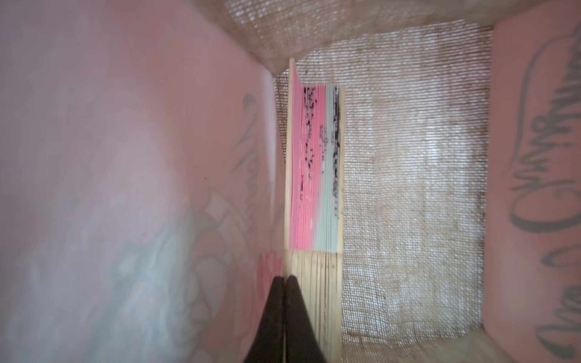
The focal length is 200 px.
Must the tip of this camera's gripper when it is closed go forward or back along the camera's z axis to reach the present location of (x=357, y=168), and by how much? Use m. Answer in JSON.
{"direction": "forward", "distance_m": 0.088}

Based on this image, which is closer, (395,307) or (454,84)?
(454,84)

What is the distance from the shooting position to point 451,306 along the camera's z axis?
181 millimetres

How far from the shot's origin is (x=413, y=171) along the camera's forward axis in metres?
0.169

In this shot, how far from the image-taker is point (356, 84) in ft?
0.549

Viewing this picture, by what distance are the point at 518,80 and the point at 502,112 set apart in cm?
1.9

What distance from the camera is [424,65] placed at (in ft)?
0.507

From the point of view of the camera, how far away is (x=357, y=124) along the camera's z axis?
175 mm

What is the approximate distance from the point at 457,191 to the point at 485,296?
9.0 centimetres

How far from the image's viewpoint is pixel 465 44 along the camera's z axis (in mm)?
145

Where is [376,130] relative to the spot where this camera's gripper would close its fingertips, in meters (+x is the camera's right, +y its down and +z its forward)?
(0.077, -0.085, 0.076)

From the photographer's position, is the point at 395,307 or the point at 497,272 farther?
the point at 395,307

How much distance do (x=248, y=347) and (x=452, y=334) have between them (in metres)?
0.181

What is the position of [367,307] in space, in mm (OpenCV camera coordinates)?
(82, 121, 199)

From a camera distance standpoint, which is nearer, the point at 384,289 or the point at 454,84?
the point at 454,84

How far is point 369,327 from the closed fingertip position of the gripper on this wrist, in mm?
162

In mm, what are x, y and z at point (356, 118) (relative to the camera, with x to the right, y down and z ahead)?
(62, -45, 174)

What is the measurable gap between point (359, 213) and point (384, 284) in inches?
2.68

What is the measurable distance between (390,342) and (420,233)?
0.344 ft

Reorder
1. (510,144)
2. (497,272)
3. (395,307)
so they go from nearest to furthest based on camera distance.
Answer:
(510,144), (497,272), (395,307)

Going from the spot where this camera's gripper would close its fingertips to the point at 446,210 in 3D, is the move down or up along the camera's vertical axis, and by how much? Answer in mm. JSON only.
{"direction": "up", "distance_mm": 23}

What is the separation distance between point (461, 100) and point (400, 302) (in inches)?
6.73

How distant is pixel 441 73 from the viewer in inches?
6.02

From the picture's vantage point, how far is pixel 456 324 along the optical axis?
0.182 m

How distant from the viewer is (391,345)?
19.2 cm

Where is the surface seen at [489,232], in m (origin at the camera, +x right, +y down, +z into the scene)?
(0.165, 0.044, 0.163)

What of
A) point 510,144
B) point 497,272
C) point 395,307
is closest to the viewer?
point 510,144
